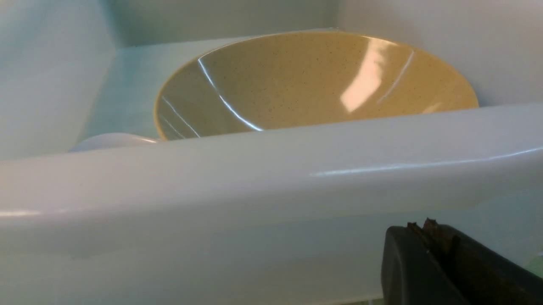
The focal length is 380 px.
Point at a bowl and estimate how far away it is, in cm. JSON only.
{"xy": [314, 80], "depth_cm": 37.2}
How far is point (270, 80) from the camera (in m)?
0.371
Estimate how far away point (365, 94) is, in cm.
35.4
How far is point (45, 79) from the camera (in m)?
0.351
